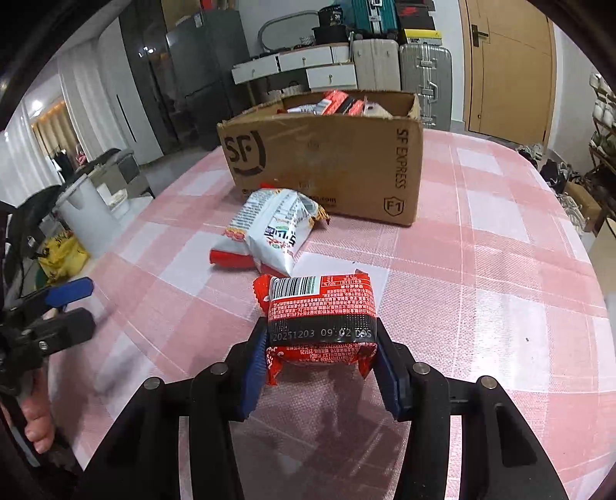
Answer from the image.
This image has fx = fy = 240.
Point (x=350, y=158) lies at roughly 18.4 centimeters from the camera.
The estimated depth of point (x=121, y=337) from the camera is 17.6 centimeters.
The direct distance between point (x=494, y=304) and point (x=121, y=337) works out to 35.2 centimeters.
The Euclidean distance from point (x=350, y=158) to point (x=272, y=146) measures 7.7 centimeters.
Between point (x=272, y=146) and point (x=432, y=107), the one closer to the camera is point (x=272, y=146).
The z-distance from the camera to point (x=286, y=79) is 156.1 centimeters.
